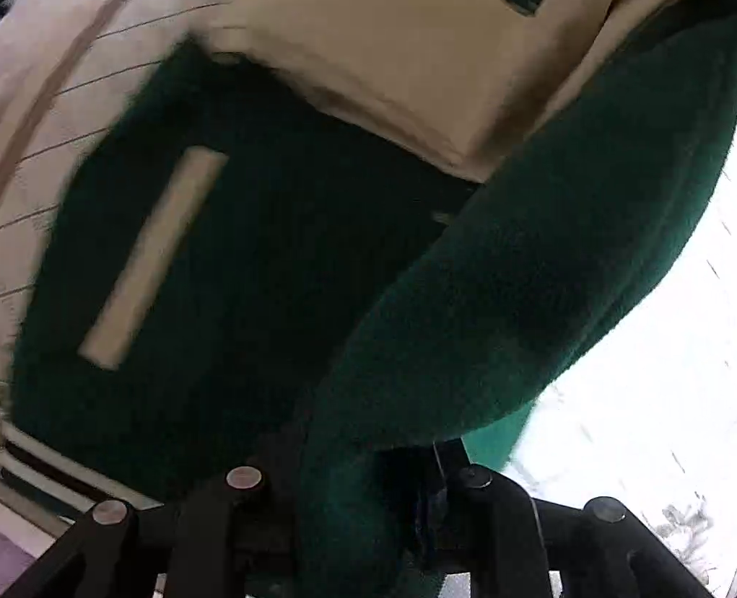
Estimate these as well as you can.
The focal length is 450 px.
<question>At which pixel can you see a green varsity jacket, and how far away, in inches?</question>
<answer>(220, 293), 11 inches</answer>
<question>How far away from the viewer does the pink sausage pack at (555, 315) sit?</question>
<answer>Pink sausage pack not visible.</answer>
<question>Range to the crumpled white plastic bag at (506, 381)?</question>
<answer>Not visible.</answer>
